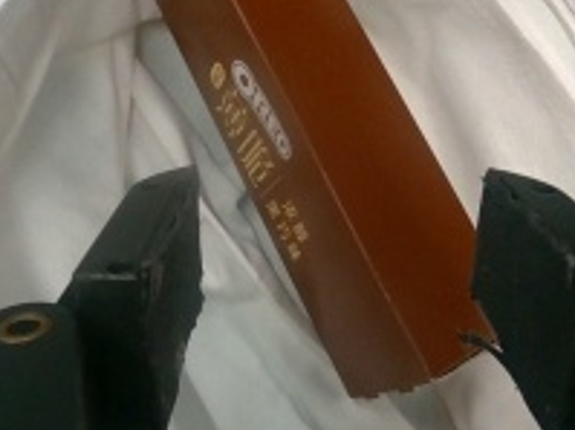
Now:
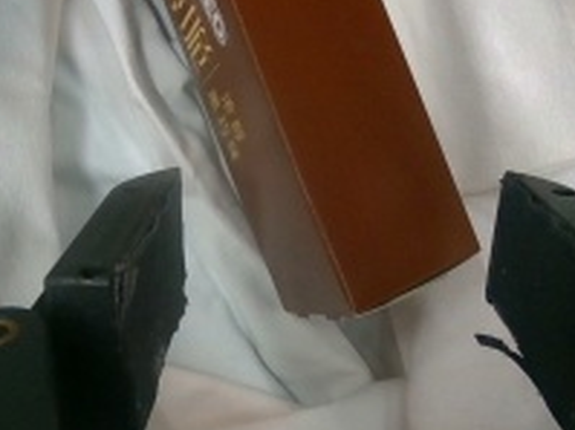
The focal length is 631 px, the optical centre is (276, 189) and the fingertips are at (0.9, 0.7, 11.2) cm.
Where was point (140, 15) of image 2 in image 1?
[192, 144]
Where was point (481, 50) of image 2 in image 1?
[489, 153]
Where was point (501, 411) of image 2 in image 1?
out of view
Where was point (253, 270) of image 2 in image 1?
[315, 363]
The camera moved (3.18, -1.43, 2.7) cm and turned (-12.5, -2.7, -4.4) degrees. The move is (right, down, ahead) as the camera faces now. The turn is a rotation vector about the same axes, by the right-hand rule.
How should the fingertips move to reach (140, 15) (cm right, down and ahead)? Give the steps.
Same point in image 1: (192, 144)
Lens distortion: small
Corrected for the turn = (192, 144) rotated by (12.5, 2.7, 4.4) degrees = (229, -4)
Shift in x = 229 − 140 = 89 px
Pixels from centre = 229 − 276 = -47 px
Depth = (focal length × move right − pixels from centre × move ahead) / shift = (631 × 3.18 − (-47) × 2.7) / 89 = (2006.58 − (-126.9)) / 89 = 2133.48 / 89 = 24.0 cm
Right of the camera = (x − centre x) × depth / focal length = (140 − 276) × 24.0 / 631 = -5.2 cm
Down from the camera = (y − centre y) × depth / focal length = (15 − 189) × 24.0 / 631 = -6.6 cm
Offset = (right, down, depth) − fingertips = (-5.2, -6.6, 24.0) − (0.9, 0.7, 11.2) = (-6.1, -7.3, 12.8) cm
Between the fingers? no
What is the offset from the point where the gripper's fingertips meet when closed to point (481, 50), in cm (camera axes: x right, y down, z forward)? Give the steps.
Same point in image 1: (489, 153)
Lens distortion: small
Corrected for the turn = (489, 153) rotated by (12.5, 2.7, 4.4) degrees = (539, 28)
Shift in x = 539 − 481 = 58 px
Pixels from centre = 539 − 276 = 263 px
Depth = (focal length × move right − pixels from centre × move ahead) / shift = (631 × 3.18 − 263 × 2.7) / 58 = (2006.58 − 710.1) / 58 = 1296.48 / 58 = 22.4 cm
Right of the camera = (x − centre x) × depth / focal length = (481 − 276) × 22.4 / 631 = 7.3 cm
Down from the camera = (y − centre y) × depth / focal length = (50 − 189) × 22.4 / 631 = -4.9 cm
Offset = (right, down, depth) − fingertips = (7.3, -4.9, 22.4) − (0.9, 0.7, 11.2) = (6.4, -5.6, 11.2) cm
Between the fingers? no
